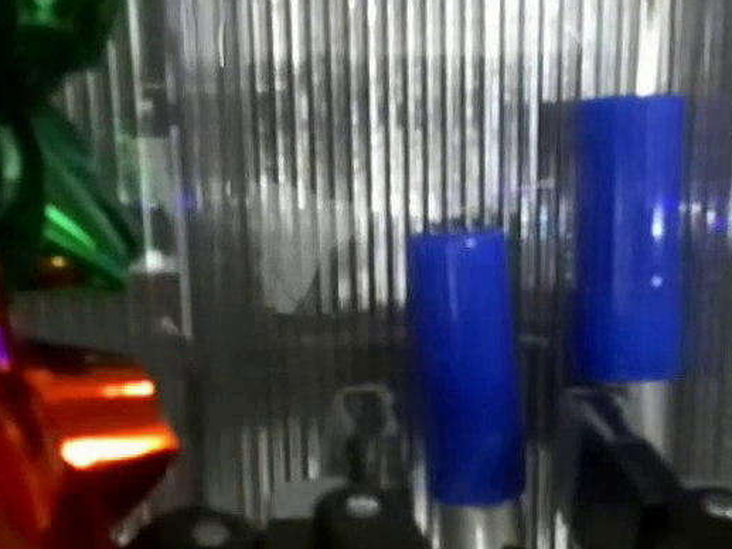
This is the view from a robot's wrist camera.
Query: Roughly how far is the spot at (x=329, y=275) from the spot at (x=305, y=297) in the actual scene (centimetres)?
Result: 0.6
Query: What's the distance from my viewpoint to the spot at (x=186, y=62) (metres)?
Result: 0.174
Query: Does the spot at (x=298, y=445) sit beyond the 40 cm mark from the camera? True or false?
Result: False.
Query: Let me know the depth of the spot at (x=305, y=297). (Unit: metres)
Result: 0.179
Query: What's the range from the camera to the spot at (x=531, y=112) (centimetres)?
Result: 17.7
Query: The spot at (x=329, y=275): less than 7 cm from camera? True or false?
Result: False.
